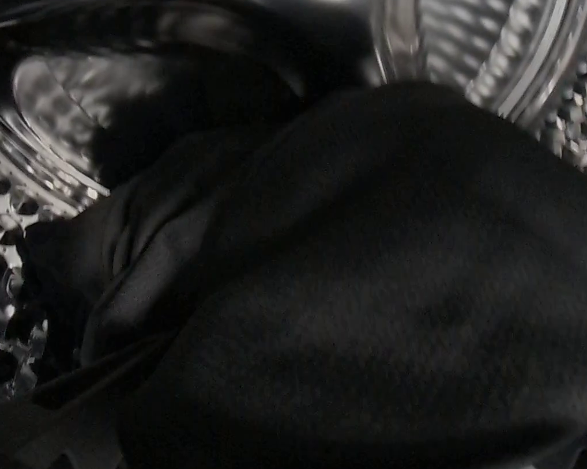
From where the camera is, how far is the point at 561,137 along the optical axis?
0.193m

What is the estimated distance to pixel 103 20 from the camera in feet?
0.411

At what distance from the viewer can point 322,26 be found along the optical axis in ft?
0.445

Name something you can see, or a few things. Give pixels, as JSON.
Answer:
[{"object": "black garment", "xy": [386, 302]}]

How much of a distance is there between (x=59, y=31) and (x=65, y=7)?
1.8cm

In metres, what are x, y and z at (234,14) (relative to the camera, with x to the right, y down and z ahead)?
(-0.034, -0.115, 0.131)

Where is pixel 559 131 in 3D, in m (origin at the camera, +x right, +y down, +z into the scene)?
(0.235, -0.083, 0.194)

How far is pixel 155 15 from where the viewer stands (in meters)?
0.128

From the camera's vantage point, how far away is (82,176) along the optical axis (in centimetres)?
22.0

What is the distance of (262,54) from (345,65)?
0.161 feet

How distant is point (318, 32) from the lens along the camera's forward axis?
0.454 feet

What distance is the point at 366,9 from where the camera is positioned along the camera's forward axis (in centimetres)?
12.8

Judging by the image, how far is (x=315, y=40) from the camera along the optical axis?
0.142m
